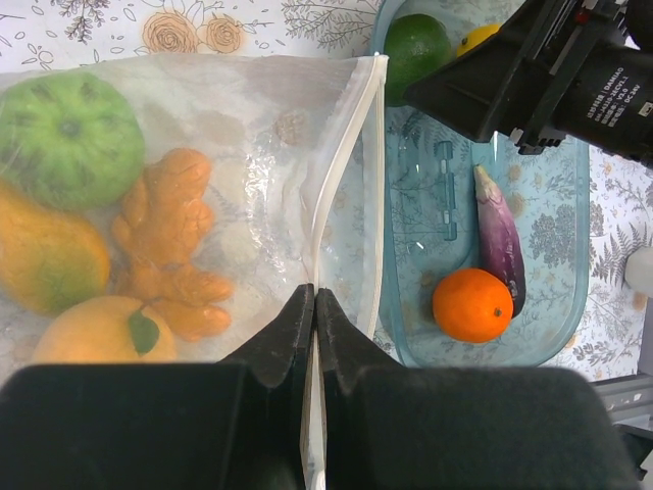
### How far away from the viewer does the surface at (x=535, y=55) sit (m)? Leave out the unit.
0.229

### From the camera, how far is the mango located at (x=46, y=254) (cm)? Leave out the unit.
22.9

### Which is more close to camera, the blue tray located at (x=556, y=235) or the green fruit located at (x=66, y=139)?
green fruit

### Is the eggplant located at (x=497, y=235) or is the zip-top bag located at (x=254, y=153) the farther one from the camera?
eggplant

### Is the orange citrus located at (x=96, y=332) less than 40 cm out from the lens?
Yes.

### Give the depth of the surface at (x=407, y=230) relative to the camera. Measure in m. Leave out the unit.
0.411

